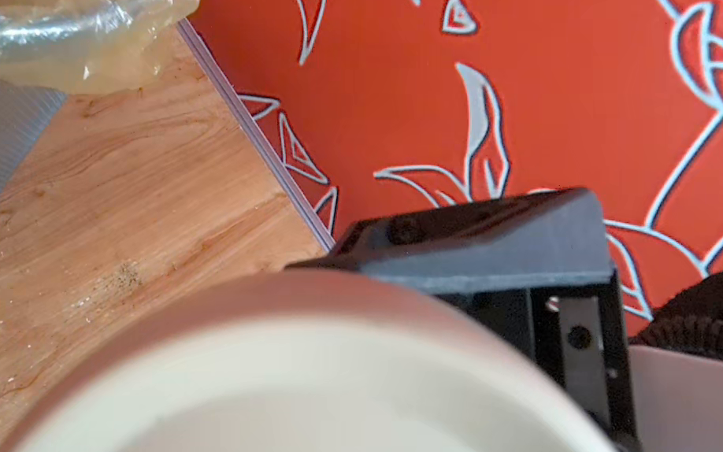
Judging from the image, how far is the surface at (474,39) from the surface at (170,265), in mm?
About 379 mm apart.
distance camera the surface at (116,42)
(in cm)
It's about 18.6 cm away.
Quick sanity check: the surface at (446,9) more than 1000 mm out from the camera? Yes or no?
no
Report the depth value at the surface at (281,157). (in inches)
About 29.1 in from the camera.
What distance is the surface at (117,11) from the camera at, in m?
It's 0.186 m away.
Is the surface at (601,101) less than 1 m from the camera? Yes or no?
yes
